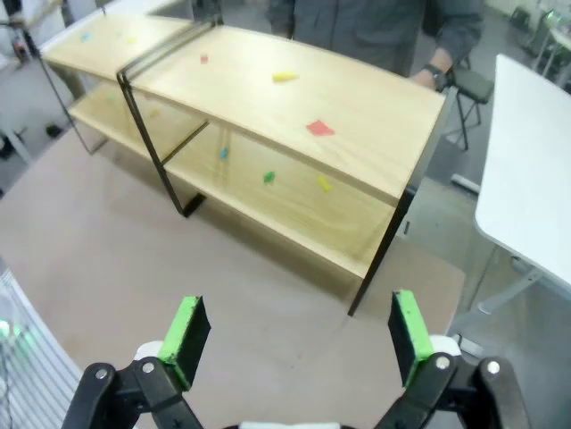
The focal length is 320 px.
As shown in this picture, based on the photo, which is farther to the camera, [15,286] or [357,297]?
[15,286]

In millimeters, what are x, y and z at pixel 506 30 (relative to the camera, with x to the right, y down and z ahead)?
(2966, -2550, 3047)

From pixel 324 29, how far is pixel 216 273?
0.660 m

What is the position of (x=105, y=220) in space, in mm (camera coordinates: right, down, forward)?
(-427, 0, 680)

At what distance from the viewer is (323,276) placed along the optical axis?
59.7cm

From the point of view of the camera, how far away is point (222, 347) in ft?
1.740

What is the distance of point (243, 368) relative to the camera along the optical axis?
1.668 ft

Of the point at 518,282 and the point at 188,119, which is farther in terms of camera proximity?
the point at 518,282

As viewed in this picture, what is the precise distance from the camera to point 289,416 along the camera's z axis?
462mm

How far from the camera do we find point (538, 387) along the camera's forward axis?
1077 millimetres

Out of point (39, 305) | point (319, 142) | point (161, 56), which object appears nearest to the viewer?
point (319, 142)

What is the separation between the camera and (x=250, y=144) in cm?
56.4

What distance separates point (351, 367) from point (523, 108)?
43.25 inches

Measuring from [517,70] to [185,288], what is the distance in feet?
5.122

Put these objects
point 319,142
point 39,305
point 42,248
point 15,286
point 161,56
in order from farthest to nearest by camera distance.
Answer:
point 15,286, point 42,248, point 39,305, point 161,56, point 319,142

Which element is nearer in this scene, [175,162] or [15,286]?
[175,162]

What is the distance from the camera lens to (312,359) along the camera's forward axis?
1.688 ft

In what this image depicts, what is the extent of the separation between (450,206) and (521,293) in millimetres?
642

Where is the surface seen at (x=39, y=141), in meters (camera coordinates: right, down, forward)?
(-2.097, -0.670, 2.108)

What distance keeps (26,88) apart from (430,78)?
415.4 centimetres

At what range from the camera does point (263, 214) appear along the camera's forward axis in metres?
0.486

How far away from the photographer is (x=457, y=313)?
1.340 m

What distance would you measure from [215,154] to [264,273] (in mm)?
240
